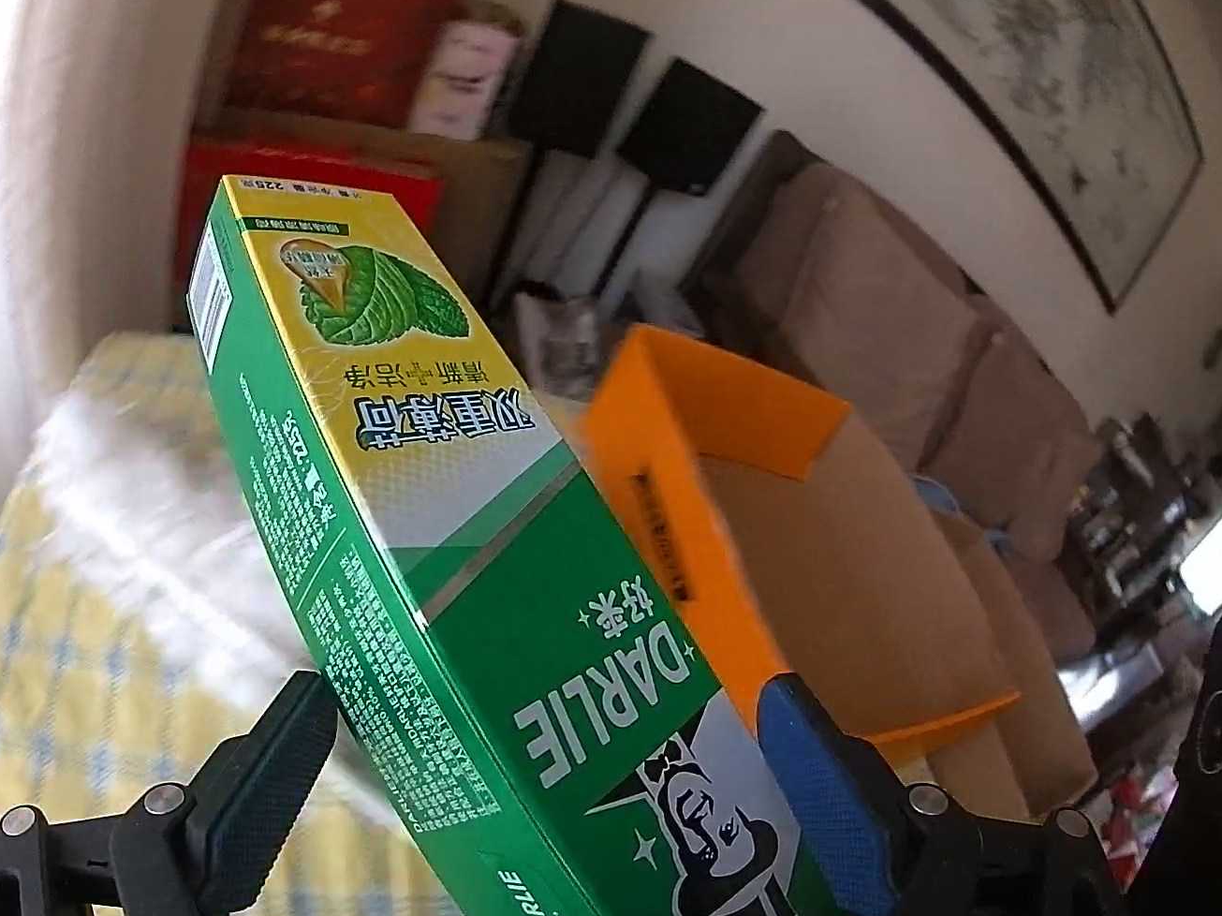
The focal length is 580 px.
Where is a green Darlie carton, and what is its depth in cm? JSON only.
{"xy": [557, 746], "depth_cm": 8.2}
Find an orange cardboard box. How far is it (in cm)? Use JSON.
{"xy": [791, 542], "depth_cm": 43.9}
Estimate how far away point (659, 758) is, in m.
0.09
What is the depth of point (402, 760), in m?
0.09
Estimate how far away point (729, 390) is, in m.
0.42
